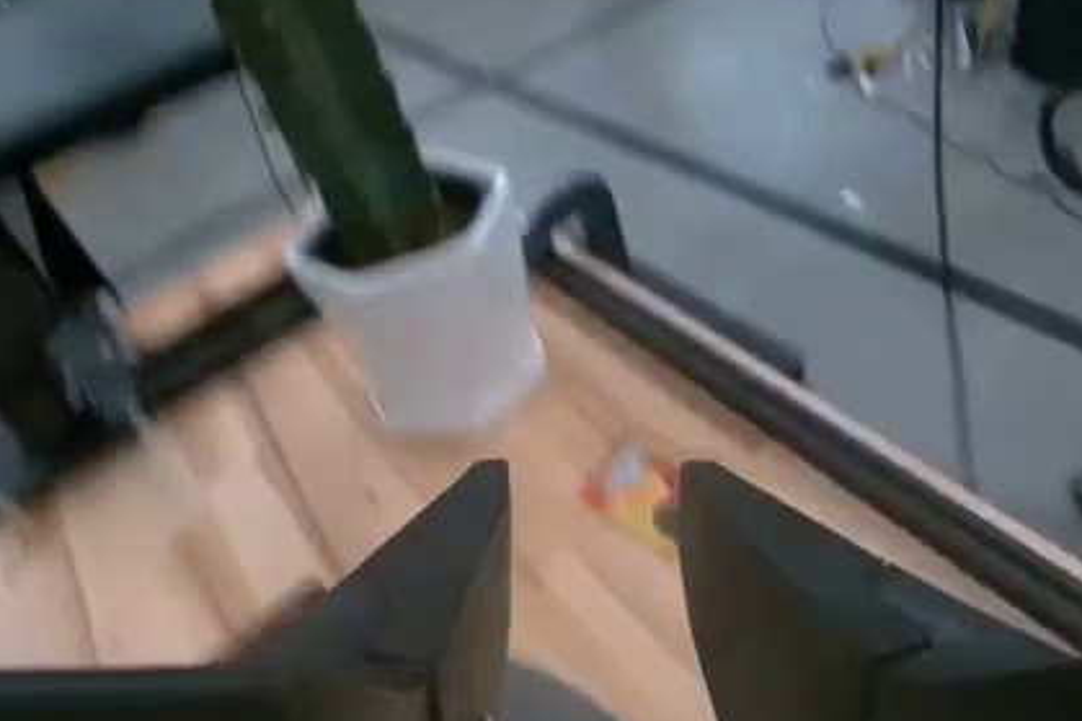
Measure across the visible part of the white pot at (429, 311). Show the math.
True size ≈ 11.4 cm
Opposite edges: (355, 345), (520, 252)
Size in pixels = sqrt((520 - 355)^2 + (345 - 252)^2) = 189 px
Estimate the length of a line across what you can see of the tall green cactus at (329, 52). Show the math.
True size ≈ 6.1 cm
Opposite edges: (263, 84), (370, 34)
Size in pixels = sqrt((370 - 263)^2 + (84 - 34)^2) = 118 px
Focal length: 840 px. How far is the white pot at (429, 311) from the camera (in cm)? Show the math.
Distance from the camera = focal length * true size / size in pixels = 840 * 11.4 / 189 = 50.7 cm
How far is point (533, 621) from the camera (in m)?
0.442
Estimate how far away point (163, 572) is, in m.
0.532
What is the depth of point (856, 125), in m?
2.226
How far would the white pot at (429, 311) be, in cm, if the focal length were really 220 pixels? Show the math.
Distance from the camera = focal length * true size / size in pixels = 220 * 11.4 / 189 = 13.3 cm
